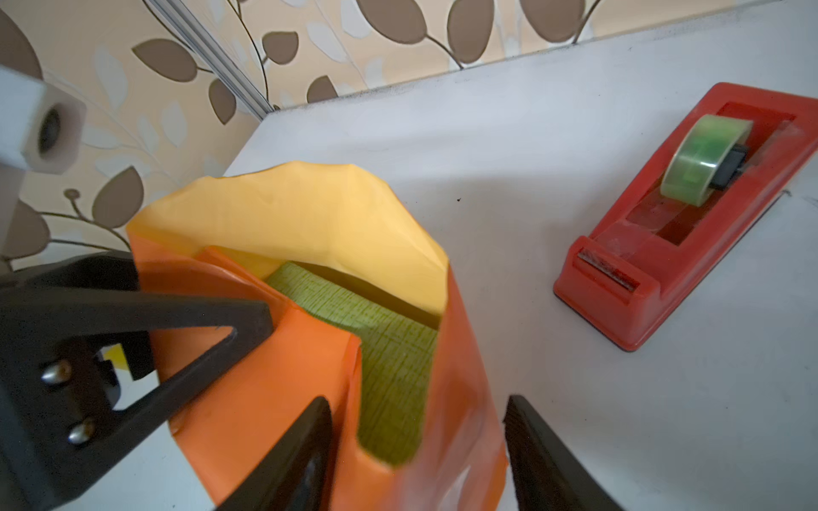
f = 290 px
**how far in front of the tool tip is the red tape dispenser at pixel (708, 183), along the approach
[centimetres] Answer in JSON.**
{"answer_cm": 8.9}

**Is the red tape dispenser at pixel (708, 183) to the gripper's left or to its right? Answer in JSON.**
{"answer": "right"}

